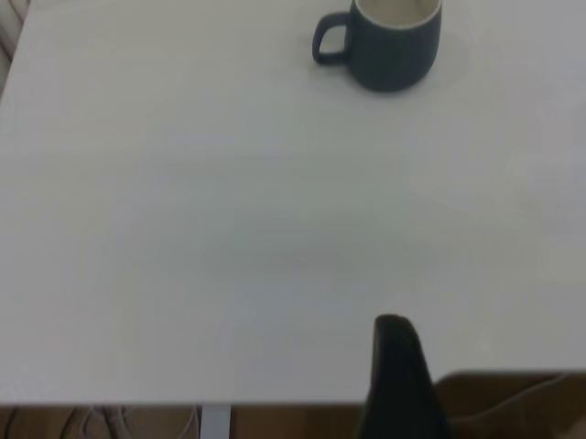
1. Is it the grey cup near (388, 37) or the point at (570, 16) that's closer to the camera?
the grey cup near (388, 37)
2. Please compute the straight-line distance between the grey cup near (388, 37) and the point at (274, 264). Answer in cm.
23.2 centimeters
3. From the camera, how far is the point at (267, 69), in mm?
601 millimeters
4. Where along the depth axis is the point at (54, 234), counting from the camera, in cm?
52.6 centimeters
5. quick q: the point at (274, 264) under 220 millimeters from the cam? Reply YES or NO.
NO
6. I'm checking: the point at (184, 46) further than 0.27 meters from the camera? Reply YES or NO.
YES
